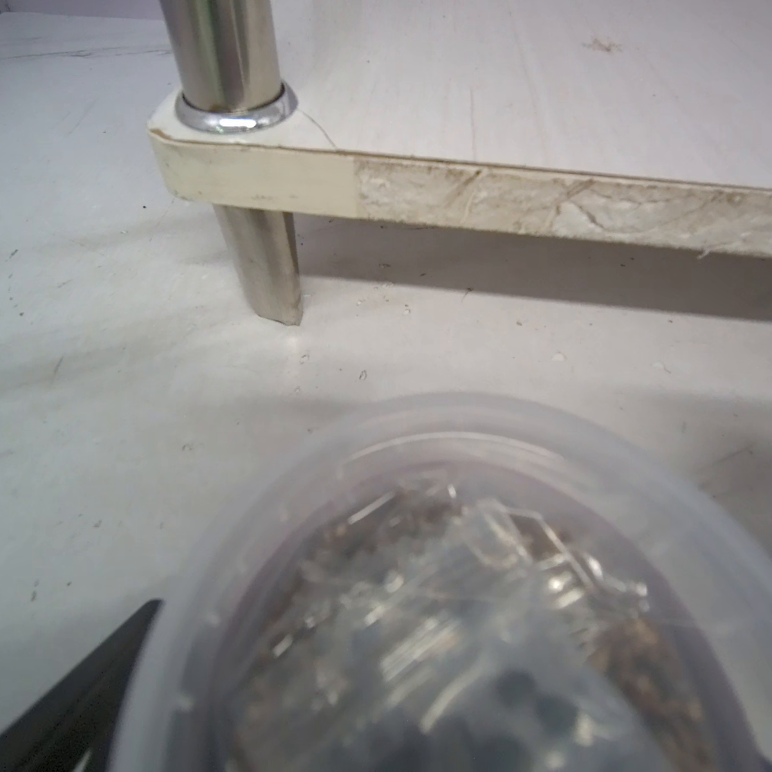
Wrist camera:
The gap between the jaw tips and the metal leg at column 234, row 98 is about 11.8 cm.
To grasp the corner leg at column 260, row 234, the jaws have to slide left.
Measured in the wrist cam image, the corner leg at column 260, row 234's vertical distance from the end effector's aim line is 6.6 cm up.
